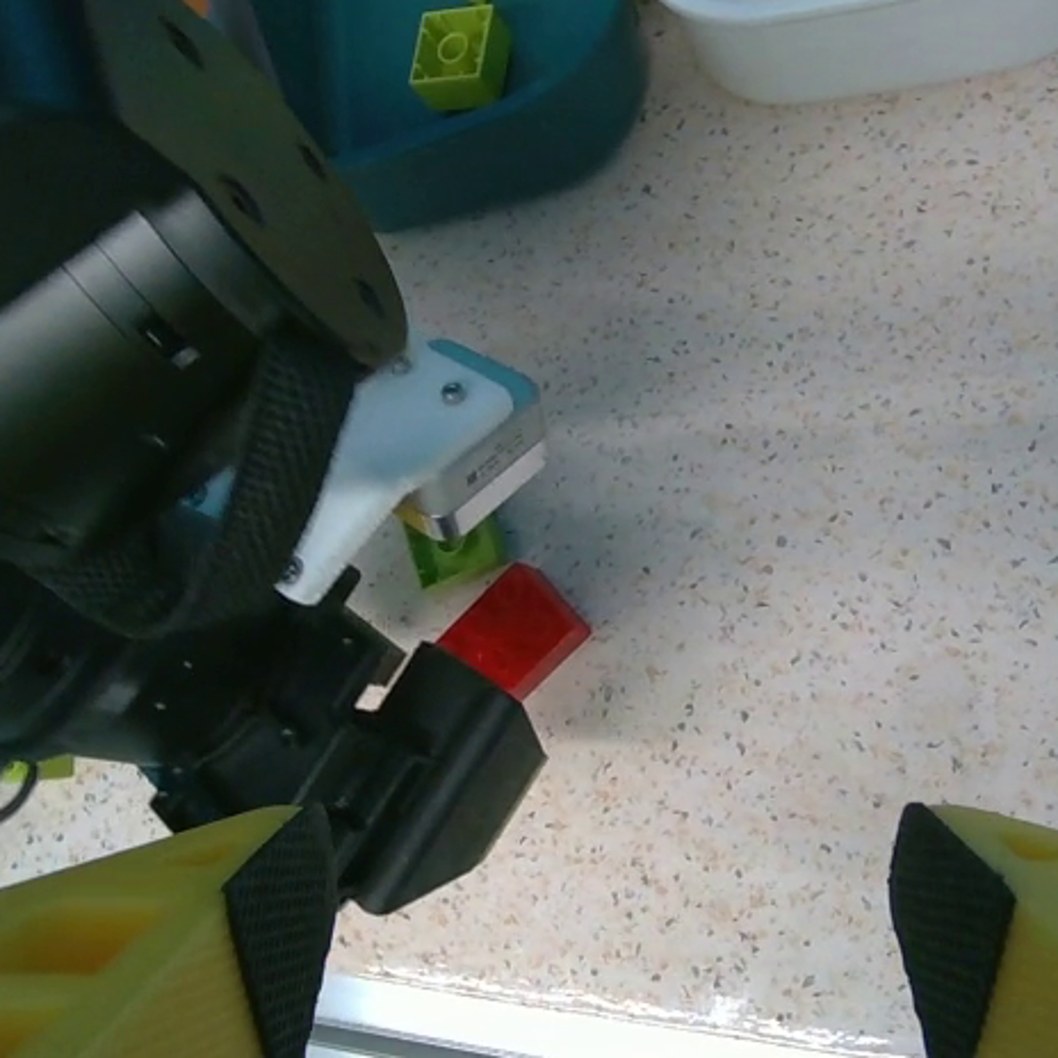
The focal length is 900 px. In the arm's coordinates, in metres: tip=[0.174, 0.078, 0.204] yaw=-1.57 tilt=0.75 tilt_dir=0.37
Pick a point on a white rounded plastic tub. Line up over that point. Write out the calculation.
White rounded plastic tub: pixel (785, 33)
Going straight down, the gripper lands at: (817, 770)
Gap right in the image ≈ 0.011 m (measured in the arm's xy plane; from this camera angle, the point appears left of the landing spot)
Gap up in the image ≈ 0.216 m
Image right, in the arm's axes = (cos(yaw), sin(yaw)) = (cos(-1.57), sin(-1.57)) = (0.001, -1.000)
Image up, in the arm's axes = (-sin(yaw), cos(yaw)) = (1.000, 0.001)
Move = gap right × image right + gap up × image up = 0.011 × (0.001, -1.000) + 0.216 × (1.000, 0.001) = (0.216, -0.011) m
New position = tip + move = (0.174, 0.078) + (0.216, -0.011) = (0.390, 0.067) m
Distance to move = √(0.216² + (-0.011)²) = 0.216 m
Already lined up (within 0.02 m)? 0.216 ≥ 0.02, so no
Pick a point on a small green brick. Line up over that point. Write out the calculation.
Small green brick: pixel (445, 562)
Going straight down, the gripper lands at: (817, 770)
Gap right in the image ≈ -0.125 m
Gap up in the image ≈ 0.072 m
Image right, in the arm's axes = (cos(yaw), sin(yaw)) = (cos(-1.57), sin(-1.57)) = (0.001, -1.000)
Image up, in the arm's axes = (-sin(yaw), cos(yaw)) = (1.000, 0.001)
Move = gap right × image right + gap up × image up = -0.125 × (0.001, -1.000) + 0.072 × (1.000, 0.001) = (0.072, 0.125) m
New position = tip + move = (0.174, 0.078) + (0.072, 0.125) = (0.246, 0.203) m
Distance to move = √(0.072² + 0.125²) = 0.144 m
Already lined up (within 0.02 m)? 0.144 ≥ 0.02, so no
